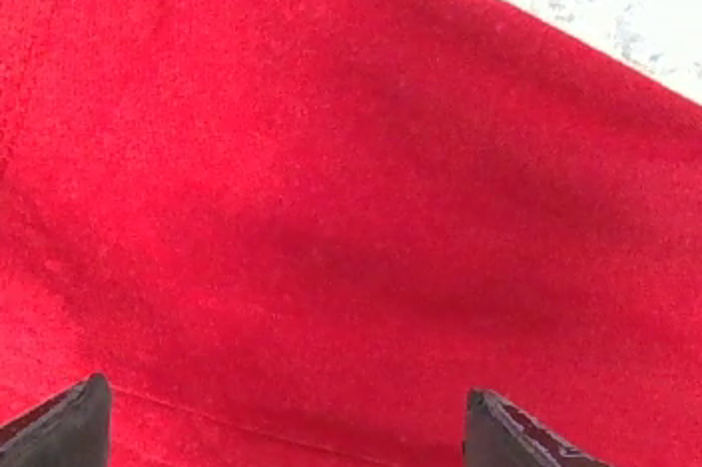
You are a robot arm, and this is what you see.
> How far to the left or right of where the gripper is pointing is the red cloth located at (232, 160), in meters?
Close to 0.018 m to the left.
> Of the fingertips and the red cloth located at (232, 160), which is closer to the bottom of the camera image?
The fingertips are closer to the bottom edge than the red cloth located at (232, 160).
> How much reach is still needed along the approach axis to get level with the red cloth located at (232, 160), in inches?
3.4 in ahead.
